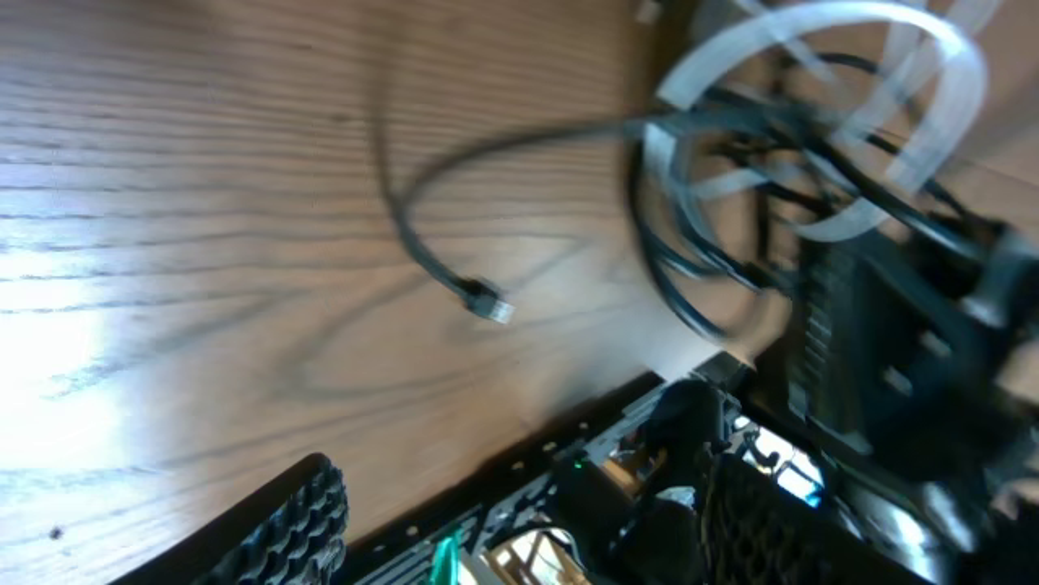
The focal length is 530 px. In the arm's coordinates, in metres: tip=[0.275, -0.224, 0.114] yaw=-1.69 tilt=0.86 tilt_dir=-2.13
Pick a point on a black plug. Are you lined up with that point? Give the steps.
Black plug: pixel (484, 303)
Where the gripper would land if it went straight down: (222, 201)
Offset right in the picture ≈ 0.096 m
Offset up in the picture ≈ -0.110 m
Picture right, in the arm's axes = (cos(yaw), sin(yaw)) = (cos(-1.69), sin(-1.69)) = (-0.119, -0.993)
Picture up, in the arm's axes = (-sin(yaw), cos(yaw)) = (0.993, -0.119)
Move = offset right × picture right + offset up × picture up = 0.096 × (-0.119, -0.993) + (-0.110) × (0.993, -0.119) = (-0.121, -0.082) m
New position = tip + move = (0.275, -0.224) + (-0.121, -0.082) = (0.154, -0.306) m
Length of the move = √((-0.121)² + (-0.082)²) = 0.146 m
Lined up (within 0.02 m)? 0.146 ≥ 0.02, so no
